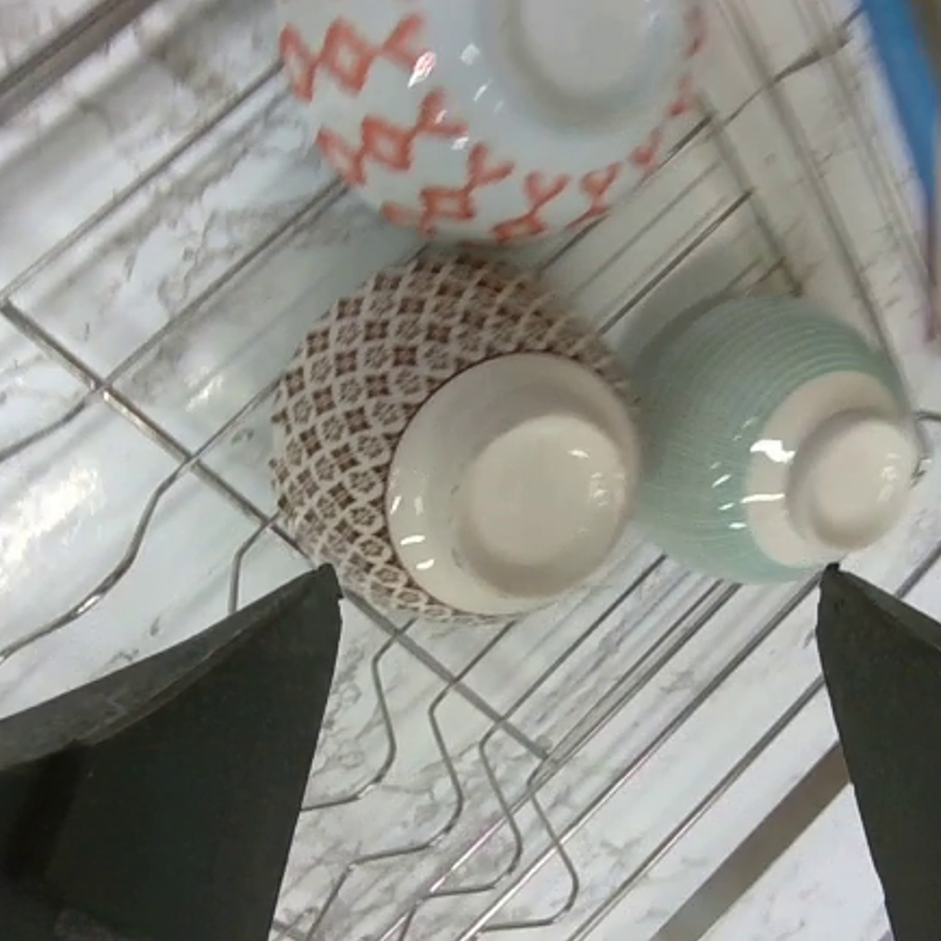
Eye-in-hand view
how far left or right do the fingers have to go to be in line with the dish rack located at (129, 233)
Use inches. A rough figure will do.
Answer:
5 in left.
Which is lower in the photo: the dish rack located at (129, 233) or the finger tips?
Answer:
The finger tips.
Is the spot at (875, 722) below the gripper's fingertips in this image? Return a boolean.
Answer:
True.
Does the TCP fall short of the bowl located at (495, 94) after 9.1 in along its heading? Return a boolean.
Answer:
False
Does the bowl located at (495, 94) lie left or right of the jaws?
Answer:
Left.
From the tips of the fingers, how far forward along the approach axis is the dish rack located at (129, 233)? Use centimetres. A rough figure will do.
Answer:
Roughly 12 cm.
